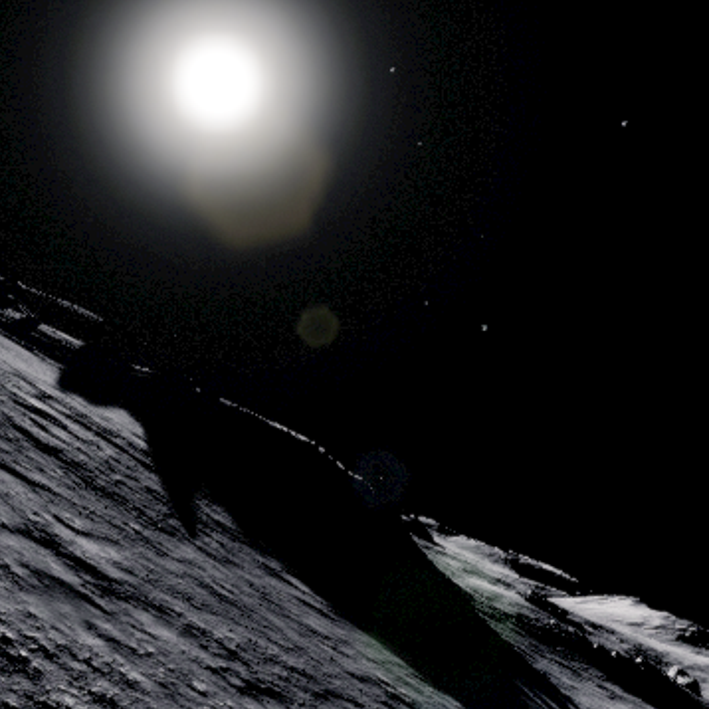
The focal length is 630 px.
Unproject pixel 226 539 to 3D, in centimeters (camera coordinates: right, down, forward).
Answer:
(-348, 508, 1679)

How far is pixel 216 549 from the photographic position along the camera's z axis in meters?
15.1

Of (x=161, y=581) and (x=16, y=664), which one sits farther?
(x=161, y=581)

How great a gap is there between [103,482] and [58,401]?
7.83 m

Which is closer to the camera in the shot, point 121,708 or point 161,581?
point 121,708

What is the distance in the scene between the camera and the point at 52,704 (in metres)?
5.80

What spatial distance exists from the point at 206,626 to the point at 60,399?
1449 centimetres

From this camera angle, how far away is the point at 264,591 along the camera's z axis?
46.3 ft

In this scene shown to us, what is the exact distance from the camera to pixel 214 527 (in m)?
17.3

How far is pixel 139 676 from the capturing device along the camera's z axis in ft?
23.8

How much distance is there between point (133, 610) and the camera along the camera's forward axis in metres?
8.90

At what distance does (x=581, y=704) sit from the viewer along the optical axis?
26959 mm

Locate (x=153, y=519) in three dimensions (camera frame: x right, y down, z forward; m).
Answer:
(-4.63, 3.85, 14.22)

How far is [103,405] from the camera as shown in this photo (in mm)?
26512

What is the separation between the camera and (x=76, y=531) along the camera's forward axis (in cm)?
1056

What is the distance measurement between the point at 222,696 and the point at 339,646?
5.96 metres

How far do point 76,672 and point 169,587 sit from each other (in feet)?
13.8

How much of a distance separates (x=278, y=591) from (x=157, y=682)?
7.72 m

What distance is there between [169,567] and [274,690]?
355 centimetres

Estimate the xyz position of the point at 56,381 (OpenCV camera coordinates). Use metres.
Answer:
(-11.97, 1.19, 25.15)
